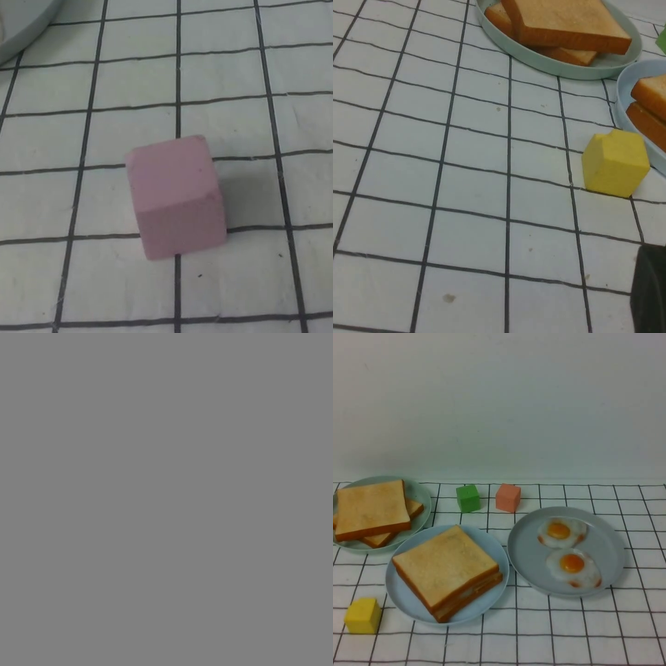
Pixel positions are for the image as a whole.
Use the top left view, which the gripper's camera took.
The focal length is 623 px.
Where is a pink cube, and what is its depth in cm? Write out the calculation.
Location: (177, 194)
Opposite edges: (164, 142), (189, 251)
Apparent span = sqrt((189 - 164)^2 + (251 - 142)^2) = 112 px
Physical span ≈ 4.7 cm
Depth = focal length * physical span / apparent span = 623 * 4.7 / 112 = 26.1 cm
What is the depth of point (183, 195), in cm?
24.2
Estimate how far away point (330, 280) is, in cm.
24.7
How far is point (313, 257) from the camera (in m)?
0.255
